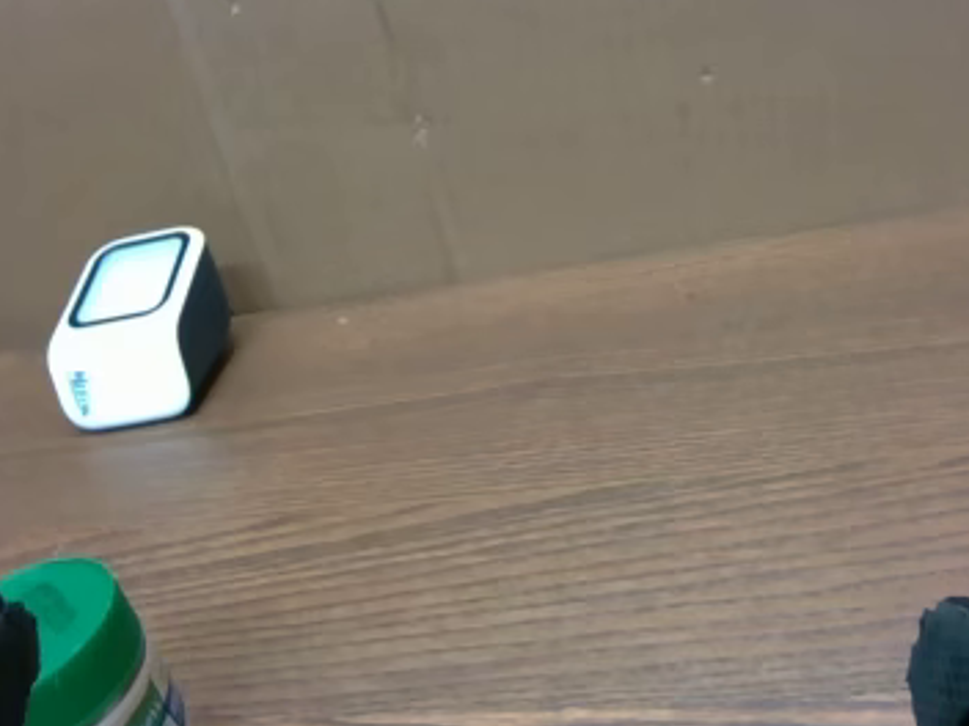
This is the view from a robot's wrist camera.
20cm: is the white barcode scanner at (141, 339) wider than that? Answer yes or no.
No.

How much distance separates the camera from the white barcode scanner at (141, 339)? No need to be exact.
Its depth is about 0.55m.

